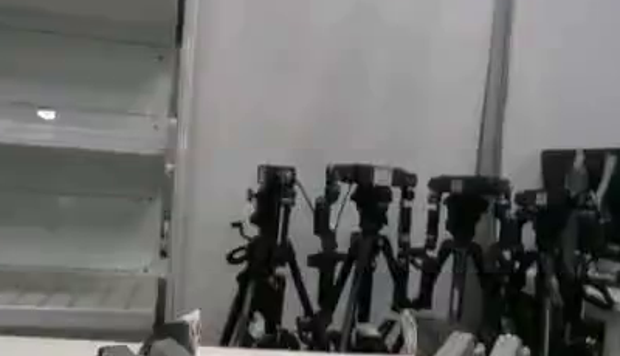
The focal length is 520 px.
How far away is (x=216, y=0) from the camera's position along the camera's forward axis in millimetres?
1681

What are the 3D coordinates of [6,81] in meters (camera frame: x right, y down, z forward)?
(-0.810, -0.258, 1.362)

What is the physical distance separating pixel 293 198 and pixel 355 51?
0.841 metres

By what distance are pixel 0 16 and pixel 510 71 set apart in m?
1.649

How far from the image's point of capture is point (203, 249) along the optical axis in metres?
1.626

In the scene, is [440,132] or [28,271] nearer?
[28,271]

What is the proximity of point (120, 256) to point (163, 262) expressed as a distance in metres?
0.502

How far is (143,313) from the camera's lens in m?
1.028

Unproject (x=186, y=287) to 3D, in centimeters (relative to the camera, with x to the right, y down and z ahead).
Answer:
(-39.2, 34.7, 160.0)

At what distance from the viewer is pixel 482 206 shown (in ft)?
4.513

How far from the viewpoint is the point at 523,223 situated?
1.492 m

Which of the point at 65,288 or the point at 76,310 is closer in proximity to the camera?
the point at 76,310

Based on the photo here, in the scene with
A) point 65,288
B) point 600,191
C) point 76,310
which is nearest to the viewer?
point 76,310

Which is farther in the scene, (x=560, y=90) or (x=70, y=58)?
(x=560, y=90)

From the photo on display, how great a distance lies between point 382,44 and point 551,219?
80.9 cm

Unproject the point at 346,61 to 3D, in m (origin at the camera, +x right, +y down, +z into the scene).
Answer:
(0.123, -0.395, 1.794)

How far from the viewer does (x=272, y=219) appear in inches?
48.40

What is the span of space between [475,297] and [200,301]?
32.83 inches

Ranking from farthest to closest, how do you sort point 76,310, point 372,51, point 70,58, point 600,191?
point 372,51, point 600,191, point 70,58, point 76,310

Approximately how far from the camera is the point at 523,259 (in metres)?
1.397

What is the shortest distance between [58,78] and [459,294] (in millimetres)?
1215

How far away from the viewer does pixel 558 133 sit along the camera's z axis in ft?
6.449

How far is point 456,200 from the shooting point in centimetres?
139.4
